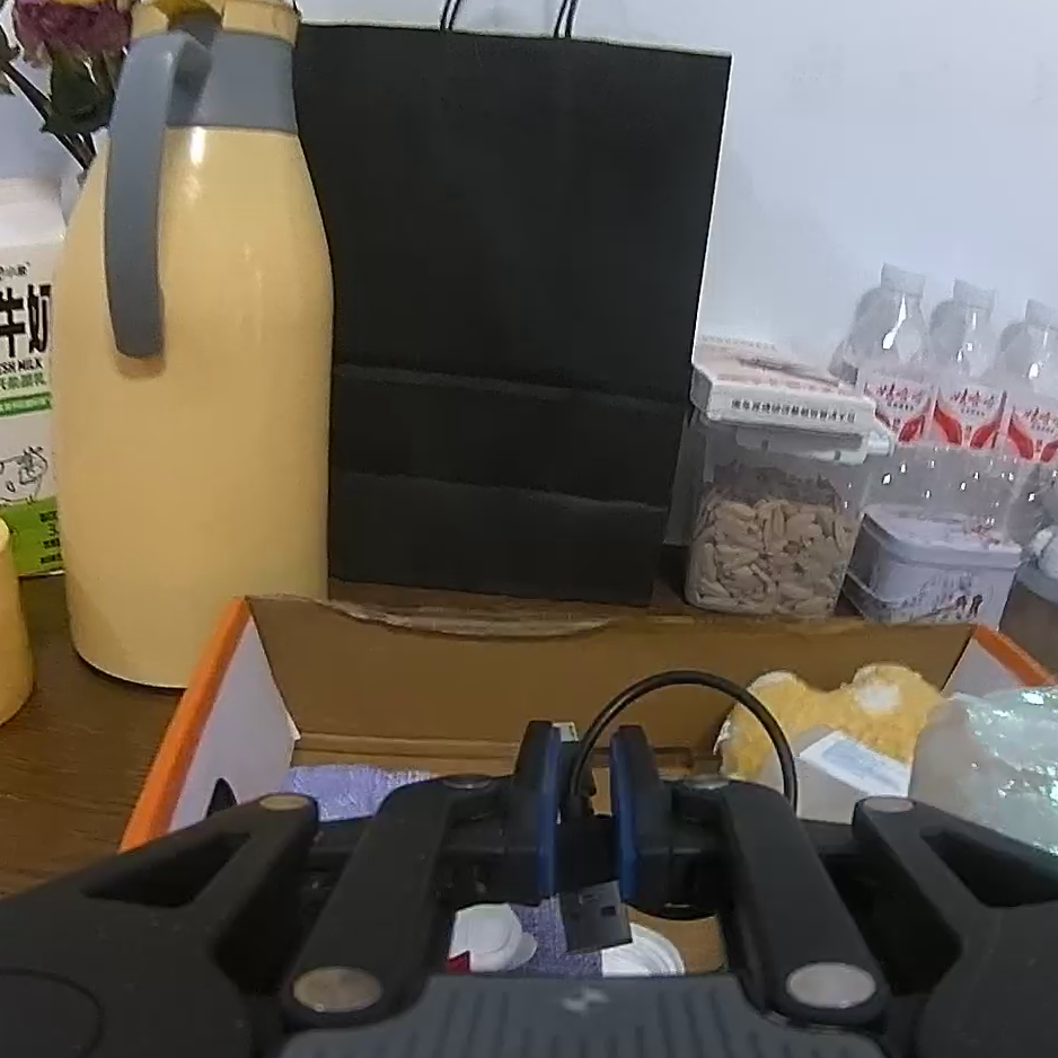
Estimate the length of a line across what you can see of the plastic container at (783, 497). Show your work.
Actual size: about 9.9 cm
Opposite edges: (696, 510), (858, 524)
Size in the image = sqrt((858 - 696)^2 + (524 - 510)^2) = 163 px
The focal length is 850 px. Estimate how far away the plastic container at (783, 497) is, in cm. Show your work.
Distance from the camera = focal length * actual size / size in the image = 850 * 9.9 / 163 = 51.6 cm
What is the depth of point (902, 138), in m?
0.528
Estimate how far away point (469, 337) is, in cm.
45.7
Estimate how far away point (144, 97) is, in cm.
23.6
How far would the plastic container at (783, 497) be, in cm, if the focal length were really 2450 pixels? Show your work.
Distance from the camera = focal length * actual size / size in the image = 2450 * 9.9 / 163 = 148.8 cm
